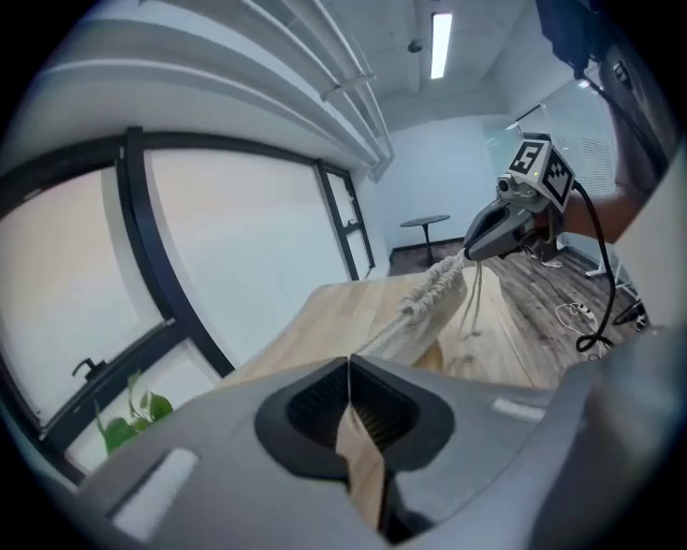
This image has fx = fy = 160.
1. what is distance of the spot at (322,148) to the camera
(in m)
1.315 m.
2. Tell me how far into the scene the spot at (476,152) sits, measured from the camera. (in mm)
2002 mm.
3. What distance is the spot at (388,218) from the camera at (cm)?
308.6 cm.
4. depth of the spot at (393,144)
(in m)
2.508 m.
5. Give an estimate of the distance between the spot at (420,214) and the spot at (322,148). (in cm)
222.7 cm.
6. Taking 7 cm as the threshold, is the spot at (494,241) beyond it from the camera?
Yes.
